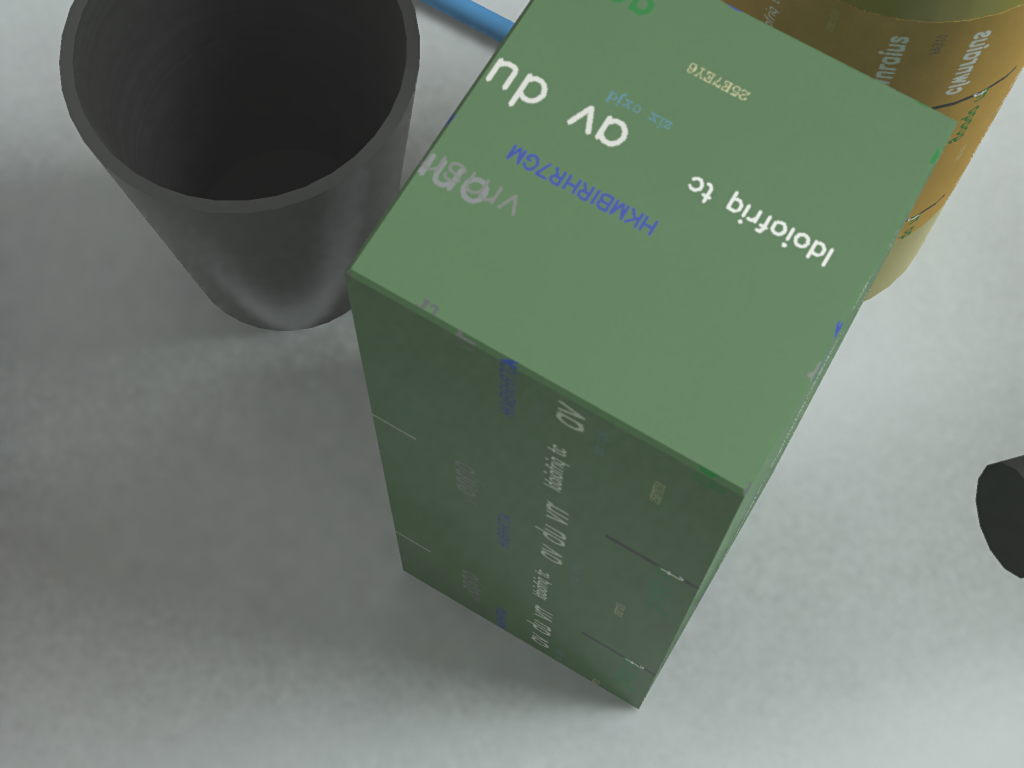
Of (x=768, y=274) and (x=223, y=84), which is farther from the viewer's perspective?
(x=223, y=84)

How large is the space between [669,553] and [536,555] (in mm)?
59

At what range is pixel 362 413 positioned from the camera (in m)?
0.465

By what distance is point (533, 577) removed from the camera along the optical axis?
1.232 ft

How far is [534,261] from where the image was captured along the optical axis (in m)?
0.268

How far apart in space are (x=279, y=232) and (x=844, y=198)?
15.8cm

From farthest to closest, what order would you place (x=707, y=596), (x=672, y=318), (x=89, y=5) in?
(x=707, y=596) > (x=89, y=5) > (x=672, y=318)

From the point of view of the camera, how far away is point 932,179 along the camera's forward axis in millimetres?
408

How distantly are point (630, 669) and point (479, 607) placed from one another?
5.0 centimetres

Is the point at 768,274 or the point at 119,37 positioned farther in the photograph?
the point at 119,37

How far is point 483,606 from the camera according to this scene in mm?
433

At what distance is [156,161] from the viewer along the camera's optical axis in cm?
44.4

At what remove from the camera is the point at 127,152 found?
0.420 metres

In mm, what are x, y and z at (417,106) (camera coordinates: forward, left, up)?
(496, 27, 79)

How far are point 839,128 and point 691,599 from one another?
9.4cm

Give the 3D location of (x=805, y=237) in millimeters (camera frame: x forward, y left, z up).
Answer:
(269, -45, 23)

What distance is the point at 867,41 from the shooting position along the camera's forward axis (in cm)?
34.4
